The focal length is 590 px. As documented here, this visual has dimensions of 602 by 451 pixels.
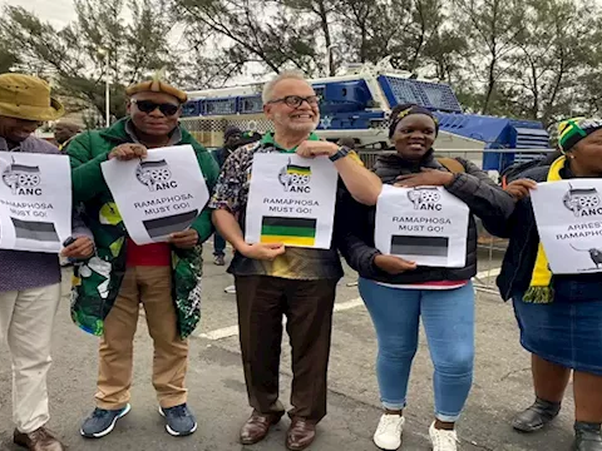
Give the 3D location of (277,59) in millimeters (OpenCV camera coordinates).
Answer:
(-1048, -7478, 26326)

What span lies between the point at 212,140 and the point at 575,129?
40.7ft

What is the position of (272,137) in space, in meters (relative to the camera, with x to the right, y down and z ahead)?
(-0.14, -0.44, 2.93)

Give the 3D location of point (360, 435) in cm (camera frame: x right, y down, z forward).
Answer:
(32, 112, 312)

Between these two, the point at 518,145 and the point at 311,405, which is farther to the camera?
the point at 518,145

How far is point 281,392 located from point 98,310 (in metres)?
1.35

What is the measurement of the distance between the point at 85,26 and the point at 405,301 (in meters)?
31.5

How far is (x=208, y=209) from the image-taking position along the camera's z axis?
2.99 metres

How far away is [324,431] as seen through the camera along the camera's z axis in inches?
124

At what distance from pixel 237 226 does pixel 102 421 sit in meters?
1.26

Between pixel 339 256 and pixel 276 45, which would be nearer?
pixel 339 256

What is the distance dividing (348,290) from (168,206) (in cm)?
404

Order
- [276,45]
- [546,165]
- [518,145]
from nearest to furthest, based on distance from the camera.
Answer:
[546,165] → [518,145] → [276,45]

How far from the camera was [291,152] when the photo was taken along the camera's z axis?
2820 mm

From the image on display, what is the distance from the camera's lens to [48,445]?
9.19 ft

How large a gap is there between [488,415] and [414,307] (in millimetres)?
1077

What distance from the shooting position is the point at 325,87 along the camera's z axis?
1143cm

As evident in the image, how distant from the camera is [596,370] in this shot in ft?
9.33

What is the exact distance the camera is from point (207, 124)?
1478 cm

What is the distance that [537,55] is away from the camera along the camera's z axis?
26.1 meters

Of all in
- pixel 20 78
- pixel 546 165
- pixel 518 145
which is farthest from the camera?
pixel 518 145

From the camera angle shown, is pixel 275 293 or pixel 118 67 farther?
pixel 118 67

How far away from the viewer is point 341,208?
2914 millimetres
